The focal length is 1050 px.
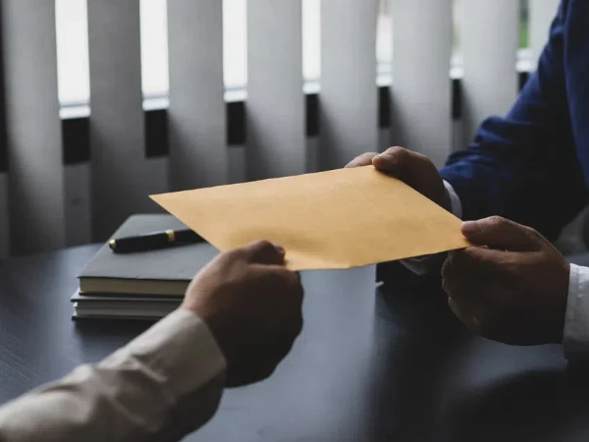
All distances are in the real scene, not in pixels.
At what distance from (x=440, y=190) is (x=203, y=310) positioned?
628 millimetres

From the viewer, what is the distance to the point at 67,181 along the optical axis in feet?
5.95

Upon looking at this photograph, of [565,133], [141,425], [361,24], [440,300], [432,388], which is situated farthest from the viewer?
[361,24]

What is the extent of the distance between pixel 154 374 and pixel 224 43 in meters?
1.31

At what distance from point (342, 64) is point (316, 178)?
3.34 ft

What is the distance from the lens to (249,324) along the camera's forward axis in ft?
2.71

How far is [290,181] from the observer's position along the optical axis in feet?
3.57

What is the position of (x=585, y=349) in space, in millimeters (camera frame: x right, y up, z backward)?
(298, -131, -1063)

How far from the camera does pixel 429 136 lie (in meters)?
2.23

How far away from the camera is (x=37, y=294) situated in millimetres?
1281

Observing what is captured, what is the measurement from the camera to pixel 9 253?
179 cm

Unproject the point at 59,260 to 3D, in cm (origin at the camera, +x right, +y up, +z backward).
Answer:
(-32, -5, -142)

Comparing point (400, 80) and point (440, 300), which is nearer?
point (440, 300)

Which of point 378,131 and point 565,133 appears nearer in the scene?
point 565,133

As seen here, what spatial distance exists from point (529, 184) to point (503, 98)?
0.76m

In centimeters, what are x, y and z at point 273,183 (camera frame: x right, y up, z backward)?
(-2, 4, -108)

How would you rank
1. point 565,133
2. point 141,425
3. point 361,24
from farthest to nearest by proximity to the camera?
point 361,24, point 565,133, point 141,425

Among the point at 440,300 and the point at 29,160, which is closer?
the point at 440,300

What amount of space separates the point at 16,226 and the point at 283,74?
0.57m

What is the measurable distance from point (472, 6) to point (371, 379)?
1435 mm

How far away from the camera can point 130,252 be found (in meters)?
1.26

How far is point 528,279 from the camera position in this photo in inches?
41.7

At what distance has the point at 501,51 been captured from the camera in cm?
230
